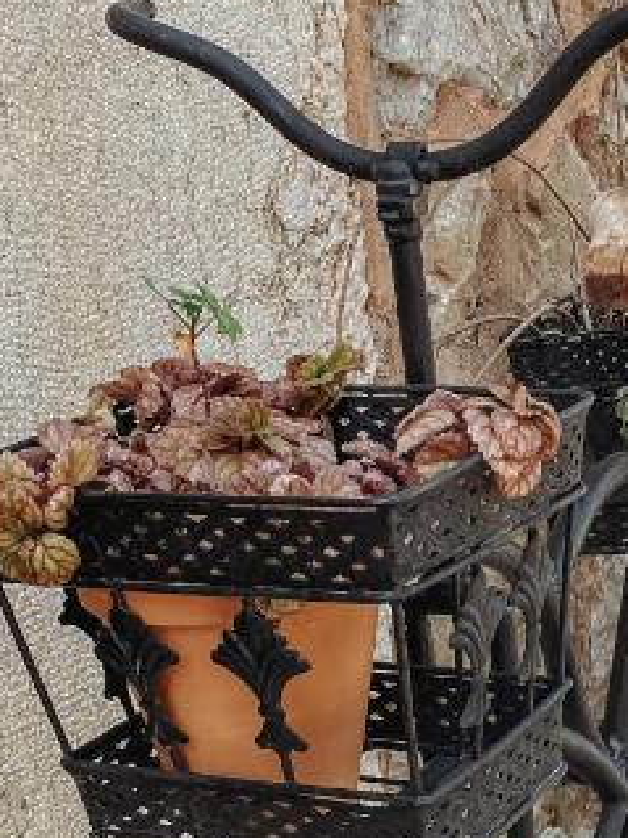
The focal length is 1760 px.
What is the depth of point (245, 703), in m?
1.088
